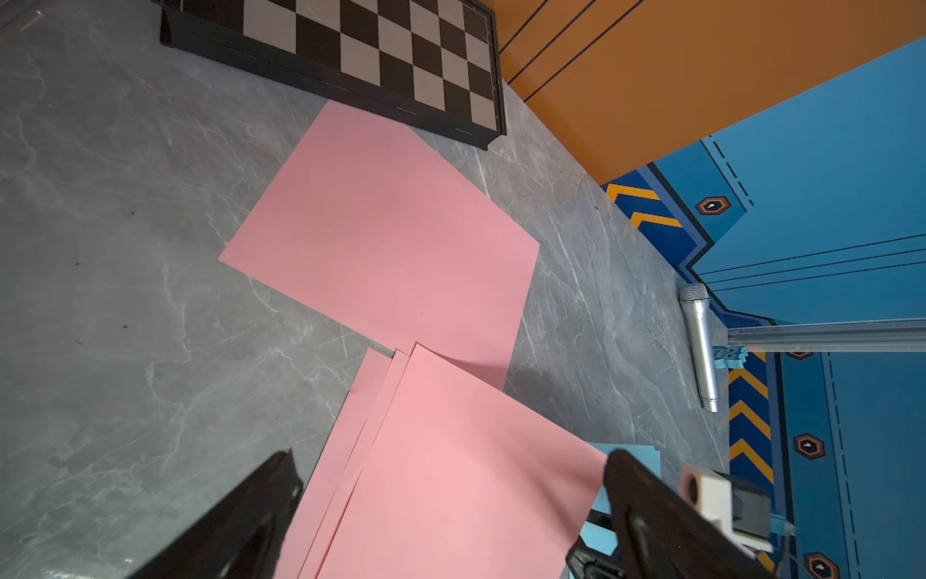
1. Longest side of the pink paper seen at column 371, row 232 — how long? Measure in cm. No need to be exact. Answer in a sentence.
The longest visible dimension of the pink paper seen at column 371, row 232 is 29 centimetres.
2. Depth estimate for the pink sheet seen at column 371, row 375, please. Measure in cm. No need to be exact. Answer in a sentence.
The pink sheet seen at column 371, row 375 sits 29 centimetres from the camera.
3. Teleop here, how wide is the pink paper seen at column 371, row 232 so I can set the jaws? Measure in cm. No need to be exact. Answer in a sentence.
From the image, the width of the pink paper seen at column 371, row 232 is estimated at 21 centimetres.
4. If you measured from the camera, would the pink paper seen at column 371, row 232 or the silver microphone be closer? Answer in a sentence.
Out of the pink paper seen at column 371, row 232 and the silver microphone, closest to the camera is the pink paper.
